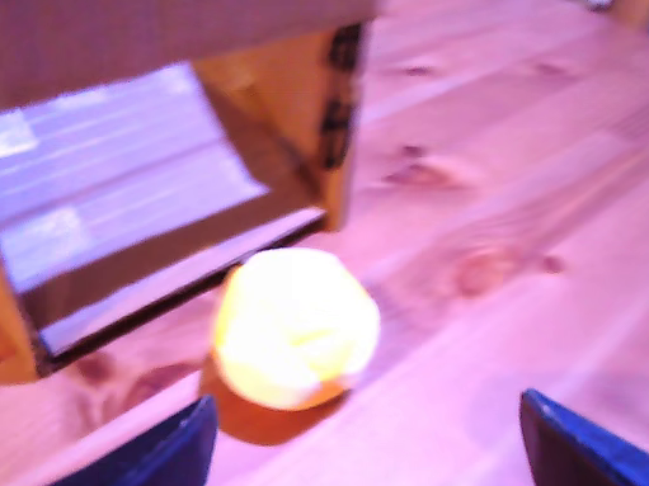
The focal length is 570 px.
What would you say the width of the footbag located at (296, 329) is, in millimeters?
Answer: roughly 55 mm
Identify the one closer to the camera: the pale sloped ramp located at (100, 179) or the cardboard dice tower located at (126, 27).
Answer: the cardboard dice tower
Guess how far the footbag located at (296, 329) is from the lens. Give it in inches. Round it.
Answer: roughly 7 in
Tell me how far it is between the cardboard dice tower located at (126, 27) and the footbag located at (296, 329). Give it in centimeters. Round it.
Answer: roughly 10 cm
